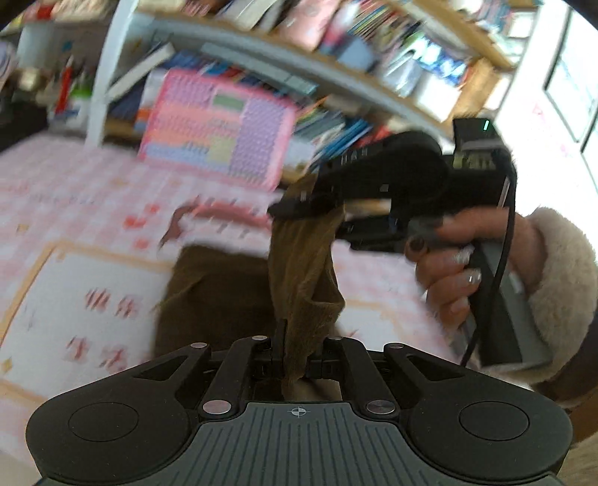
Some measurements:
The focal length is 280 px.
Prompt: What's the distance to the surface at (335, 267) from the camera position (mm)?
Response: approximately 465mm

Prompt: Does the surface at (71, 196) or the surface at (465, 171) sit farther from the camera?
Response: the surface at (71, 196)

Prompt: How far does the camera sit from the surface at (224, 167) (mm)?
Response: approximately 556mm

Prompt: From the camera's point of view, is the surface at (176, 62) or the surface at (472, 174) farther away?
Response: the surface at (176, 62)

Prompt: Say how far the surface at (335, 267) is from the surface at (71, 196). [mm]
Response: approximately 452mm

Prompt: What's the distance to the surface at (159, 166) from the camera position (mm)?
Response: approximately 503mm

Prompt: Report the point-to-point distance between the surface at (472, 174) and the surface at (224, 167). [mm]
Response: approximately 503mm

